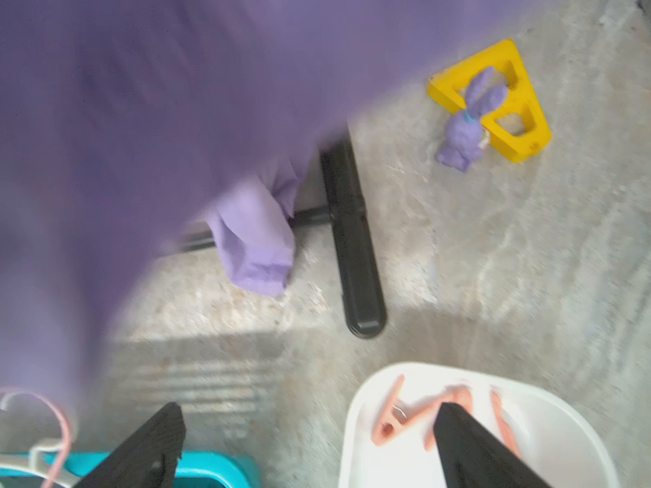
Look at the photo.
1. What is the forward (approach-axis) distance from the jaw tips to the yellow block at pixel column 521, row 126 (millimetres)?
262
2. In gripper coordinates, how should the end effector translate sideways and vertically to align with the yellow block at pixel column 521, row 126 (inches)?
8.9 to the right; 3.0 up
